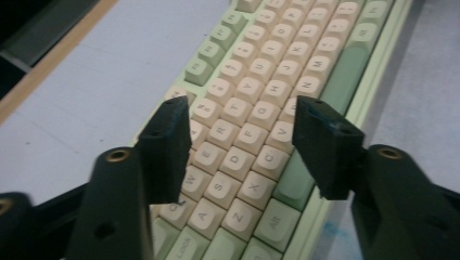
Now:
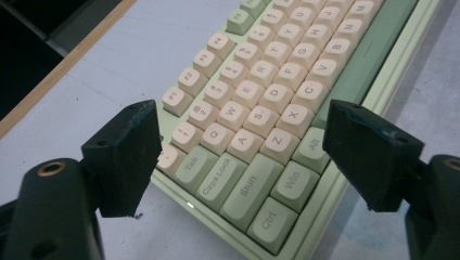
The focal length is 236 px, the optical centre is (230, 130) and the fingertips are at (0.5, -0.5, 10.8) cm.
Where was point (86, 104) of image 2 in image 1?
[39, 150]
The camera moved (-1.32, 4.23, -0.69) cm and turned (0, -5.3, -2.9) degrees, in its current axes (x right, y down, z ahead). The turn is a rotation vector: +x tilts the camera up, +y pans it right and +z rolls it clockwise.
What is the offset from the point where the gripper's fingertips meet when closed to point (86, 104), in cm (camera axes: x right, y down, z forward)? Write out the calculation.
In image 1: (39, 150)
Lens distortion: small
Without the rotation = (39, 150) rotated by (0, 5.3, 2.9) degrees = (72, 140)
Parallax in y = 140 - 104 = 36 px
Pixels from centre = 140 - 130 = 10 px
Depth = (focal length * move down - pixels from centre * move ahead) / parallax = (236 * 4.23 - 10 * (-0.69)) / 36 = (998.28 - (-6.9)) / 36 = 1005.18 / 36 = 27.9 cm
Right of the camera = (x - centre x) * depth / focal length = (86 - 230) * 27.9 / 236 = -17.0 cm
Down from the camera = (y - centre y) * depth / focal length = (104 - 130) * 27.9 / 236 = -3.1 cm
From the fingertips = (right, down, depth) - fingertips = (-17.0, -3.1, 27.9) - (0.5, -0.5, 10.8) = (-17.5, -2.6, 17.1) cm
Between the fingers? no
